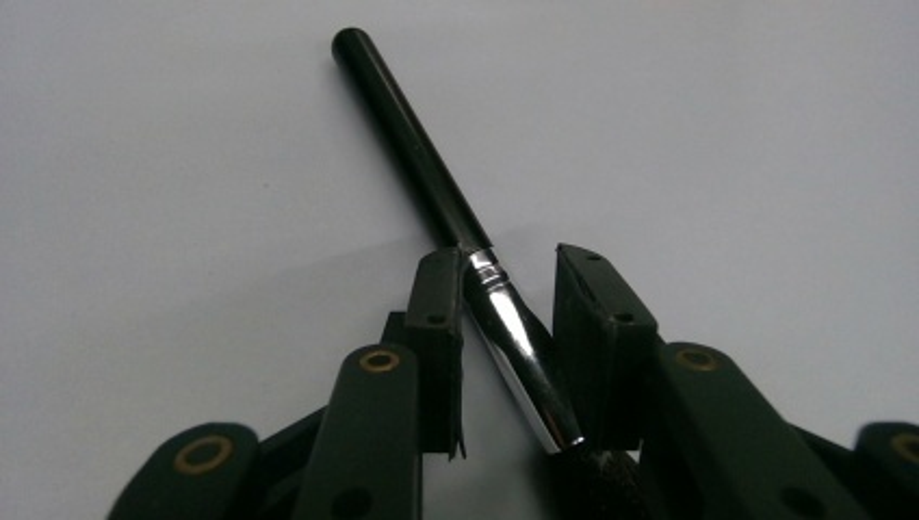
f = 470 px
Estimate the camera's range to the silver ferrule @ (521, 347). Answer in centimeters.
The camera is 8.9 cm from the silver ferrule @ (521, 347).
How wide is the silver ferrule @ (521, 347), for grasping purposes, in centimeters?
Best guess: 1.1 cm.
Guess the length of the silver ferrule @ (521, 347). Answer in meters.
About 0.040 m.
